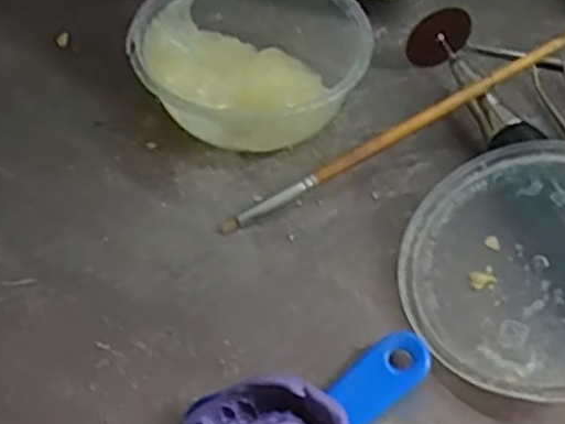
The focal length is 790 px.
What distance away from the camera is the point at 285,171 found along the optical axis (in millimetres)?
349

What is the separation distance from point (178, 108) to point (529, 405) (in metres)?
0.17

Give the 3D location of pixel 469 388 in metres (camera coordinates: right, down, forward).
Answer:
(0.068, 0.064, 0.281)

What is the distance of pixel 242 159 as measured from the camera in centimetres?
35.2

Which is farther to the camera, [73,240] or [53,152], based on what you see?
[53,152]

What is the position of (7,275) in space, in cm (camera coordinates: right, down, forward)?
(-11.0, 2.6, 31.7)

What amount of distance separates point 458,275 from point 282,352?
0.259ft

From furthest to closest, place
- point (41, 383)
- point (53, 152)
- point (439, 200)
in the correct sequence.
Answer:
point (53, 152)
point (439, 200)
point (41, 383)

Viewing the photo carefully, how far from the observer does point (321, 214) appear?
1.094 ft

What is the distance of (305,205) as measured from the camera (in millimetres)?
333

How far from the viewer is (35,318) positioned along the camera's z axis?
0.30m

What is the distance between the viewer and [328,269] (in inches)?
12.65

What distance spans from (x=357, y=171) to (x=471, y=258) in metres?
0.06

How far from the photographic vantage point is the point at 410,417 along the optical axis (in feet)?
0.90

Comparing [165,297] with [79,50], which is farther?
[79,50]

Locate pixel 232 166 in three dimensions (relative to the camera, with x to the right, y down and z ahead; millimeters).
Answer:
(-22, -19, 352)

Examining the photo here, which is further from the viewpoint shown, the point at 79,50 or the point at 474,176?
the point at 79,50

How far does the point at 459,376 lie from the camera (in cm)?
28.2

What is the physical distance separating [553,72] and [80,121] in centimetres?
22.4

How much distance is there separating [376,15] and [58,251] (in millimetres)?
199

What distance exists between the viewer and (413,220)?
32.0 cm

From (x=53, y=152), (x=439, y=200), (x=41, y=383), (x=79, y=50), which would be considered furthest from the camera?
(x=79, y=50)

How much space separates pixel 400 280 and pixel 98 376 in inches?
4.78
